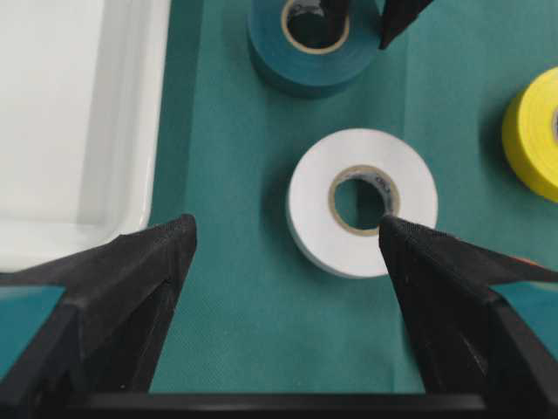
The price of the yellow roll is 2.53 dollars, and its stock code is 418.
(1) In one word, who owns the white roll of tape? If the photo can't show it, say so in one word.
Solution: Unknown
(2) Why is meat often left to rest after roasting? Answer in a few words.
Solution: To keep it juicy
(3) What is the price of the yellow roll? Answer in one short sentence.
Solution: The yellow roll costs 2.53 dollars.
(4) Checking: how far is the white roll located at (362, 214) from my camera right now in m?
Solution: 0.293
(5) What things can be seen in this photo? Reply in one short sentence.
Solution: There is a white roll of tape, a dark blue-green roll, a yellow roll, a white tray and black gripper fingers on a green surface.
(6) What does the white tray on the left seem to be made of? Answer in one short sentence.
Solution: The white tray seems to be made of plastic.
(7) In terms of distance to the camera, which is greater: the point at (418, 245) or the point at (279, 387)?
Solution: point at (279, 387)
